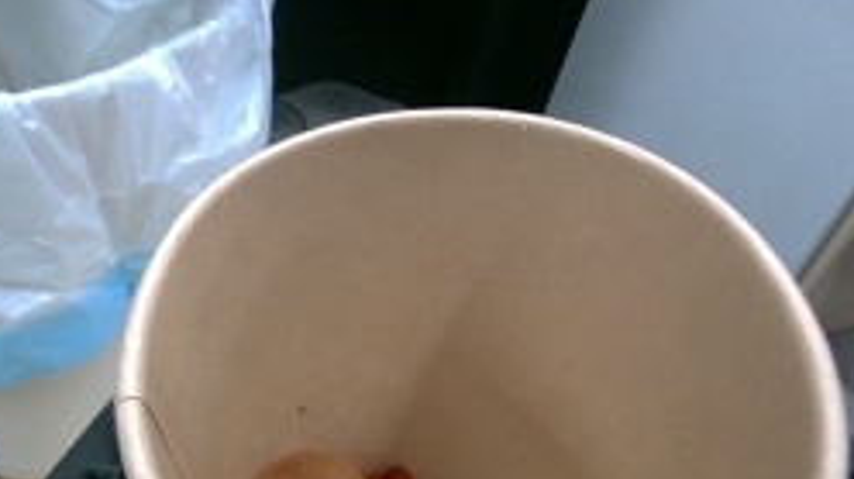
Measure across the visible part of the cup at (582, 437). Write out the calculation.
Physical size ≈ 6.7 cm
Edges: (118, 437), (845, 437)
Apparent size = 845 - 118 = 727 px
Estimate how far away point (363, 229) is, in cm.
11.0
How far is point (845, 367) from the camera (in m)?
1.596
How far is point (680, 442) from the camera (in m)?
0.097
